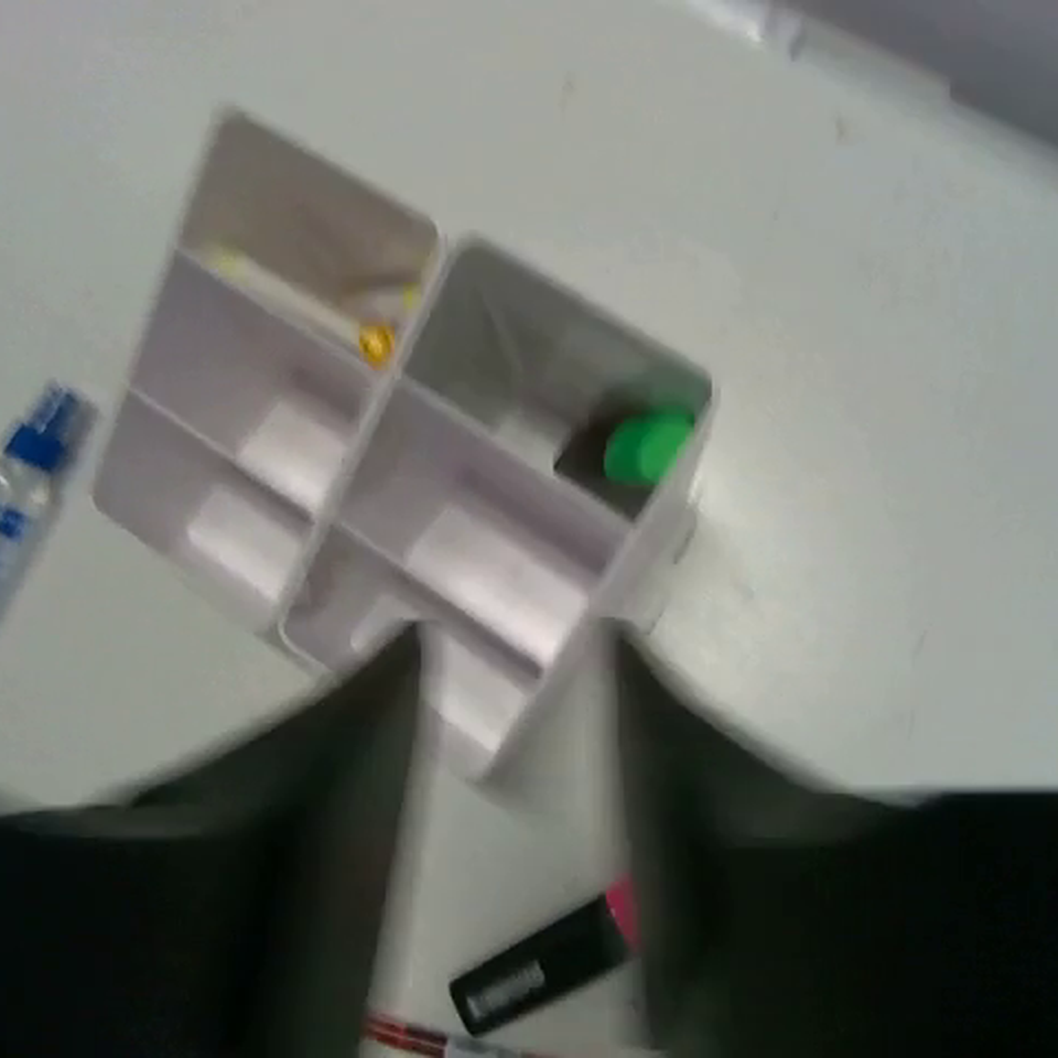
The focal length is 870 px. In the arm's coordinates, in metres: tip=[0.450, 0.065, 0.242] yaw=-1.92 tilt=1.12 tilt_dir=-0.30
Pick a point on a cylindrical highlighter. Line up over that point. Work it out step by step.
Cylindrical highlighter: at (589, 942)
Going straight down, the gripper lands at: (588, 699)
Error right in the picture ≈ 0.001 m
Error up in the picture ≈ -0.096 m
Picture right, in the arm's axes = (cos(yaw), sin(yaw)) = (cos(-1.92), sin(-1.92)) = (-0.342, -0.940)
Picture up, in the arm's axes = (-sin(yaw), cos(yaw)) = (0.940, -0.342)
Move = error right × picture right + error up × picture up = 0.001 × (-0.342, -0.940) + (-0.096) × (0.940, -0.342) = (-0.091, 0.032) m
Goal = tip + move = (0.450, 0.065) + (-0.091, 0.032) = (0.359, 0.097) m
Distance to move = √((-0.091)² + 0.032²) = 0.096 m
Lined up before moving (within 0.02 m)? 0.096 ≥ 0.02, so no
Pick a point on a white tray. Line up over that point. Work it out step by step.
White tray: at (340, 497)
Going straight down, the gripper lands at: (588, 699)
Error right in the picture ≈ -0.079 m
Error up in the picture ≈ 0.063 m
Picture right, in the arm's axes = (cos(yaw), sin(yaw)) = (cos(-1.92), sin(-1.92)) = (-0.342, -0.940)
Picture up, in the arm's axes = (-sin(yaw), cos(yaw)) = (0.940, -0.342)
Move = error right × picture right + error up × picture up = -0.079 × (-0.342, -0.940) + 0.063 × (0.940, -0.342) = (0.086, 0.053) m
Goal = tip + move = (0.450, 0.065) + (0.086, 0.053) = (0.536, 0.118) m
Distance to move = √(0.086² + 0.053²) = 0.101 m
Lined up before moving (within 0.02 m)? 0.101 ≥ 0.02, so no
